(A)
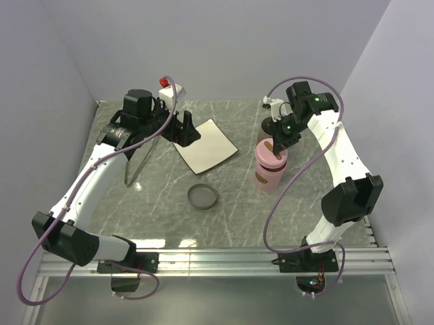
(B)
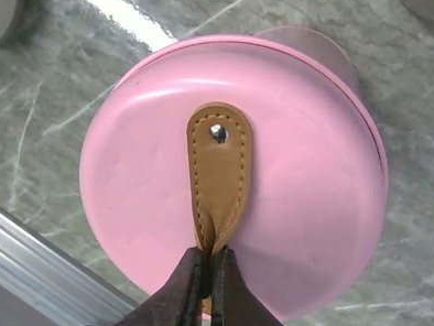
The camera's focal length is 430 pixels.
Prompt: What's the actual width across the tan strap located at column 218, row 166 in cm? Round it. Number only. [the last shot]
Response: 2

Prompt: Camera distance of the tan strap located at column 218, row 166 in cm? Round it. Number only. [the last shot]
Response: 13

